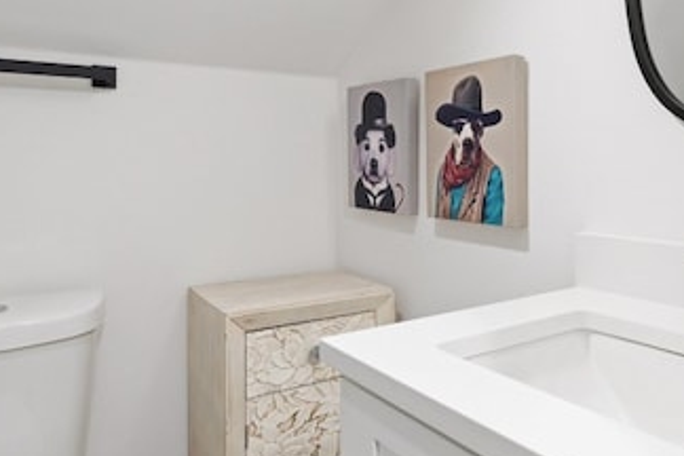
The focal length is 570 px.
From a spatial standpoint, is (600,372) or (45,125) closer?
(600,372)

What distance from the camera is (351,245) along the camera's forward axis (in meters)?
1.69

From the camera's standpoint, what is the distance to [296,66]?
1.61 m

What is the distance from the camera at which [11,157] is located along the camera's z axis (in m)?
1.33

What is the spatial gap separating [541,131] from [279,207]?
837 millimetres

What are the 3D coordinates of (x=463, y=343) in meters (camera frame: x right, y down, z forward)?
(0.16, 0.14, 0.72)

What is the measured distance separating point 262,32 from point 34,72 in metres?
0.53

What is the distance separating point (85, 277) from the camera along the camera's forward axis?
1.43 meters

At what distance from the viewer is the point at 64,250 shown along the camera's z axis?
1.40m

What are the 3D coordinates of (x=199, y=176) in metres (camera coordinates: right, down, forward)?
(-0.38, -0.15, 1.54)

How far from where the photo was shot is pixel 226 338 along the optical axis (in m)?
1.26

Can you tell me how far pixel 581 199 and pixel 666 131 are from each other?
0.62 feet

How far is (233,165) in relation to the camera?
159 cm

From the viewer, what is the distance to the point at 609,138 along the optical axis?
3.10 ft

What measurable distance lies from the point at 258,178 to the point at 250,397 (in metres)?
0.61

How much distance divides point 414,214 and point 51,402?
0.87 metres

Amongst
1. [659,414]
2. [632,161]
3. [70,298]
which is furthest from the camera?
[70,298]

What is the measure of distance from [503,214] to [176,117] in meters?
0.89

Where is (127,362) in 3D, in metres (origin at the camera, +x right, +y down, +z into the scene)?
(-0.53, 0.33, 1.50)

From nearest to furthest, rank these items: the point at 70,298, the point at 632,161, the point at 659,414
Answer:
the point at 659,414 → the point at 632,161 → the point at 70,298

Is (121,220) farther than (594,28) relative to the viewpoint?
Yes

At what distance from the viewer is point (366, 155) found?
4.97 feet
